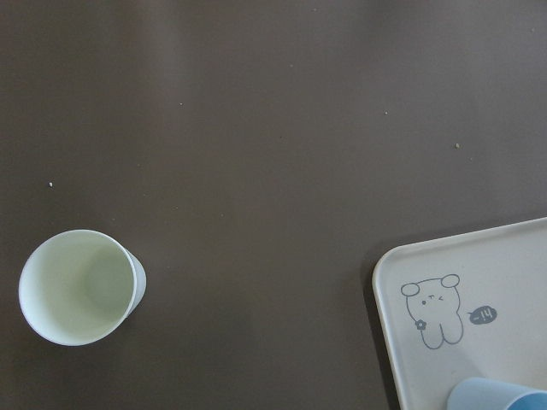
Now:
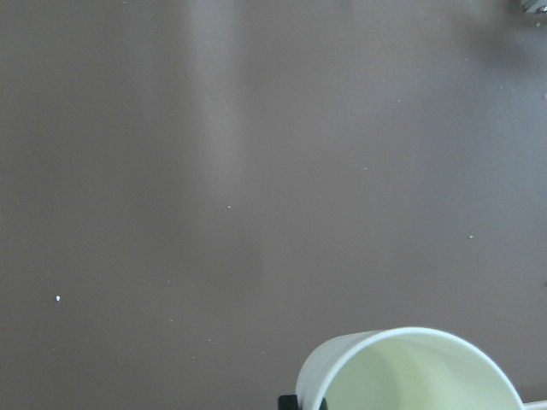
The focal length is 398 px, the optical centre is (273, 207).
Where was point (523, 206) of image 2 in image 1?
[408, 95]
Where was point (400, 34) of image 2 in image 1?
out of view
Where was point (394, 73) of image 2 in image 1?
out of view
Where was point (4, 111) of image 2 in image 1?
out of view
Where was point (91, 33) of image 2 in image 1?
out of view
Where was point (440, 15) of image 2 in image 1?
out of view
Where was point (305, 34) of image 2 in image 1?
out of view
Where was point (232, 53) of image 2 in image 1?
out of view
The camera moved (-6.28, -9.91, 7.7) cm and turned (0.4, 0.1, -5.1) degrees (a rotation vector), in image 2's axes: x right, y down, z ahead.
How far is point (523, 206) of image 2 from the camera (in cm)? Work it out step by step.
In image 1: (408, 95)
Lens distortion: small
Corrected for the turn = (408, 95) rotated by (-0.4, -0.1, 5.1) degrees = (416, 110)
Parallax in x = 416 - 523 = -107 px
Pixels from centre = 416 - 273 = 143 px
Depth = (focal length * move right - pixels from centre * move ahead) / parallax = (398 * (-6.28) - 143 * 7.7) / (-107) = (-2499.44 - 1101.1) / (-107) = -3600.54 / (-107) = 33.6 cm
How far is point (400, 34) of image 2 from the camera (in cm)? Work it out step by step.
In image 1: out of view, so can't triangulate
Depth ≈ 34.4 cm
